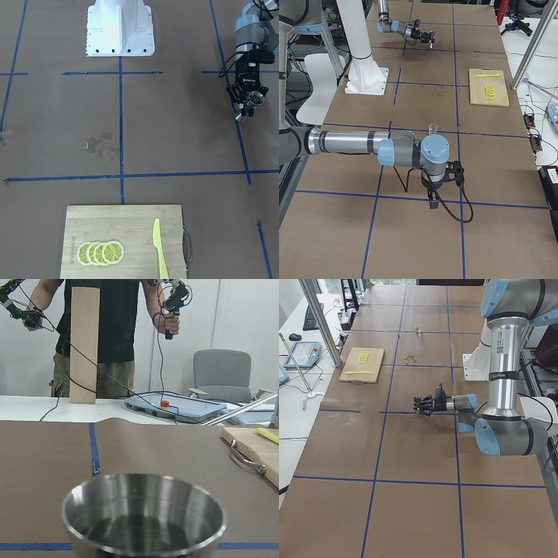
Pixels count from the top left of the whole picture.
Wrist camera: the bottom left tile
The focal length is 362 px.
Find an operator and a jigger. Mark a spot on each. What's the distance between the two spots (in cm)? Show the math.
Operator: pixel (118, 327), depth ~ 156.3 cm
Jigger: pixel (143, 538), depth ~ 23.9 cm
Offset across the image ~ 51.6 cm
Depth offset = 156.3 - 23.9 = 132.4 cm
Straight-line distance = sqrt(offset across the image**2 + depth offset**2) = sqrt(51.6**2 + 132.4**2) = 142.1 cm
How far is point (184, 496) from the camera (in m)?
0.244
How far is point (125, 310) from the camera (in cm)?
154.0
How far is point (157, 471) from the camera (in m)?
0.499
